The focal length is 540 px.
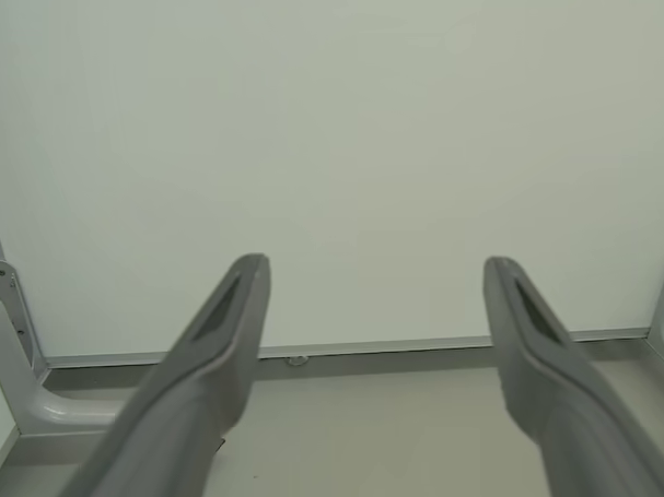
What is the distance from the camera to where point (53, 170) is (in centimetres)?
65.7

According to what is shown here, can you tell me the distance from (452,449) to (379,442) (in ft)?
0.329

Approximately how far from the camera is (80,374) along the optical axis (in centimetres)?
82.6

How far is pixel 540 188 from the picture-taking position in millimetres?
714

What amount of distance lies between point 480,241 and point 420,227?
9.1 cm

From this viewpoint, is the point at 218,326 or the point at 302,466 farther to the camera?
the point at 302,466

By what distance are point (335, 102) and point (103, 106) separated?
26.8 cm

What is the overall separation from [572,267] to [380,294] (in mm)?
289

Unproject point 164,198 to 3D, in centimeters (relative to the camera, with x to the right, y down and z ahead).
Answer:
(-20.8, -6.3, 68.3)

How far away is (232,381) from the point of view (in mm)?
84

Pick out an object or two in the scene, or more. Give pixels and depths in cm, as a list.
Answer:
- pale wall panel [361, 85]: 63.7 cm

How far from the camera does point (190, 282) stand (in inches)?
29.15

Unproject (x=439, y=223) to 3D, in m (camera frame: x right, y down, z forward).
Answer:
(0.148, -0.034, 0.726)

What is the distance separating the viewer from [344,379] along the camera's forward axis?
2.792ft

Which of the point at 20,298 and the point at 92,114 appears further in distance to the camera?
the point at 20,298

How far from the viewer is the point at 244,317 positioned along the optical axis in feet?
0.291

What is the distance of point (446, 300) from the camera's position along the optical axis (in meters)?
0.785

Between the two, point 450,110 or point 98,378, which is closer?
point 450,110
